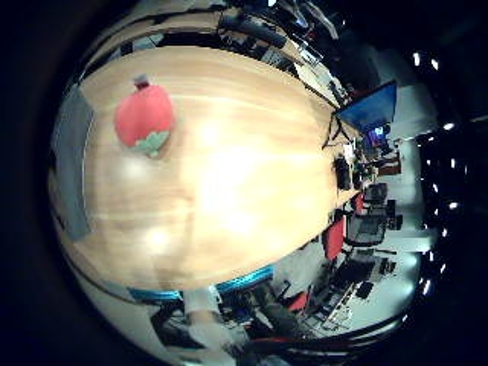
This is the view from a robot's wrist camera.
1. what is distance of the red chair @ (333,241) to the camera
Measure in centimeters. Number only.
90.8
